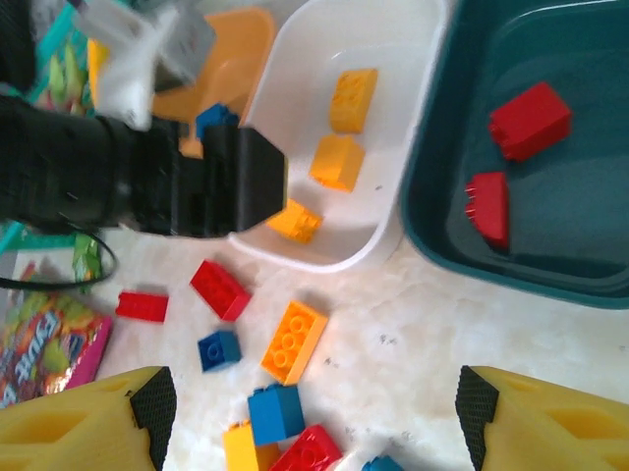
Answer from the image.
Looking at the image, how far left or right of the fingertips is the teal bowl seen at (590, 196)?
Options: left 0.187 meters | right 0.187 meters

right 0.187 meters

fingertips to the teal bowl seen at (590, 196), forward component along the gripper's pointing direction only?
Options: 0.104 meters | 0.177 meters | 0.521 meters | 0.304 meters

0.177 meters

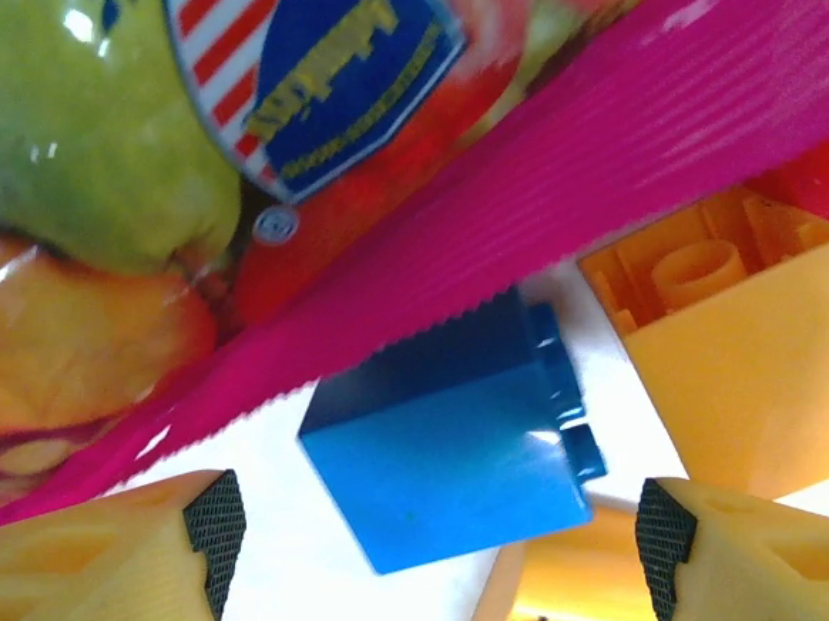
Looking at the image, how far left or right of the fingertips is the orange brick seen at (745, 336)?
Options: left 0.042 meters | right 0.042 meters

right 0.042 meters

